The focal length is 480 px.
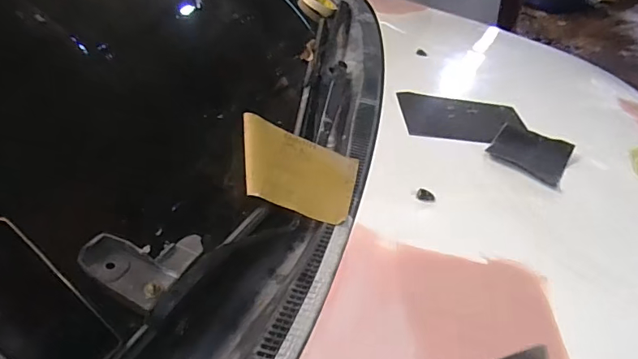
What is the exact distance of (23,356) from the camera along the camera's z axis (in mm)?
429

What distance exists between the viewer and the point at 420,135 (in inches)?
31.10

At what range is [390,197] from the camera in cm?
65.5

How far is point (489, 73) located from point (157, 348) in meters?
1.076

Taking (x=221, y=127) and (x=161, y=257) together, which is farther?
(x=221, y=127)

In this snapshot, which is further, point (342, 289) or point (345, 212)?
point (345, 212)

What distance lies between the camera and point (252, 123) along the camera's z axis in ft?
2.278

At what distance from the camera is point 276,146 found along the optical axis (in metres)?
0.684

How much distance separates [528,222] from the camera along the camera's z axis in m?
0.652

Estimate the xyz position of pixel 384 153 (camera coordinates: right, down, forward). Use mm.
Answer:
(99, -40, 732)

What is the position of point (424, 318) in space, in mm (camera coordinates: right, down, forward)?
(111, 146, 506)

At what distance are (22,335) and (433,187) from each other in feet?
1.674

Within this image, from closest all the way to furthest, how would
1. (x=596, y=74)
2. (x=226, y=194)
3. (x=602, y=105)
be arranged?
(x=226, y=194), (x=602, y=105), (x=596, y=74)

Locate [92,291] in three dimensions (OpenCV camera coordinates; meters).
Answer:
(-0.216, 0.107, 0.460)

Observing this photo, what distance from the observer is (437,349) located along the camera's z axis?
1.591 ft

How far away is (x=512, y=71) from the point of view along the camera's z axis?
1.240 m

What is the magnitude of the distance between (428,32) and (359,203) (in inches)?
31.55

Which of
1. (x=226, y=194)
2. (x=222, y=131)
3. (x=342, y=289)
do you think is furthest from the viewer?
(x=222, y=131)

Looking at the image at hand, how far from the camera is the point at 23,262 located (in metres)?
0.441

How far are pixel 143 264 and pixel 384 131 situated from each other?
44.1 centimetres

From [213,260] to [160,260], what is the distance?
0.061 m

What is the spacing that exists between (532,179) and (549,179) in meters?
0.030

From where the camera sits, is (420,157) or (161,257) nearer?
(161,257)
